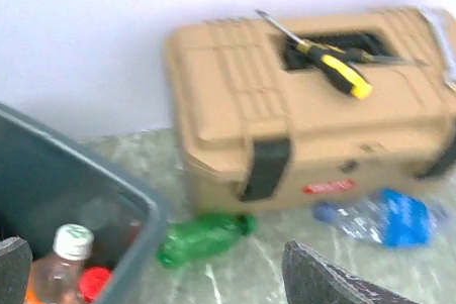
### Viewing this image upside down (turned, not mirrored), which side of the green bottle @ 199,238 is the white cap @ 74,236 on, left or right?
right

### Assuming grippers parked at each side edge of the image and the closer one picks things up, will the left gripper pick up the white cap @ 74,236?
yes

